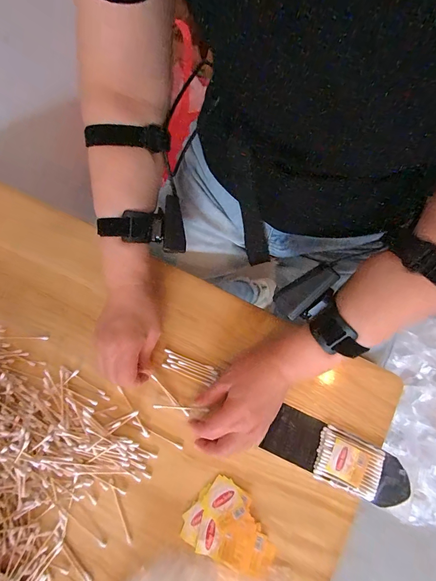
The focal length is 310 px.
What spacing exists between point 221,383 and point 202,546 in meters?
0.179

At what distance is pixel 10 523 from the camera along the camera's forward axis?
354mm

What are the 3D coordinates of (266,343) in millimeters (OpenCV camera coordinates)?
(57, 63, 362)

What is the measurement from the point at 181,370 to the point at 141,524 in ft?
0.599

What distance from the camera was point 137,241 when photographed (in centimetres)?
36.5

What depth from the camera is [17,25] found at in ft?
1.750

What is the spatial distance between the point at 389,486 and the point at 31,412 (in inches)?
17.74

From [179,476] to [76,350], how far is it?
0.694ft

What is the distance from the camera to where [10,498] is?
36.7 cm

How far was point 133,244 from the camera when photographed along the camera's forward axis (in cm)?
36.4

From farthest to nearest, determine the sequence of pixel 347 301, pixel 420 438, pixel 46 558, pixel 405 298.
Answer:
pixel 420 438 > pixel 46 558 > pixel 347 301 > pixel 405 298

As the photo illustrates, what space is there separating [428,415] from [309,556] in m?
0.574

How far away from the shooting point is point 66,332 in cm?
42.8

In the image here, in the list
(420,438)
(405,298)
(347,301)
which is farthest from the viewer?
(420,438)

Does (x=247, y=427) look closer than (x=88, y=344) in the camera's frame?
Yes

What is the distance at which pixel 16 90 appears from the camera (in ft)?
1.858

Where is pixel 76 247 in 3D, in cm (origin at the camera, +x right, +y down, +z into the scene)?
(-21.3, -6.5, 46.8)

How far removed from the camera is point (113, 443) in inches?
14.82

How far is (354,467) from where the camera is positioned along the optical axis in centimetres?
37.1

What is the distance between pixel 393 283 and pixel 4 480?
0.483 meters

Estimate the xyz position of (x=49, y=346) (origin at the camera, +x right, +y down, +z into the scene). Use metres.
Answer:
(-0.229, 0.076, 0.421)

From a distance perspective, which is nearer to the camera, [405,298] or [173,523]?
[405,298]

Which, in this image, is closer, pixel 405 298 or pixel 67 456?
pixel 405 298
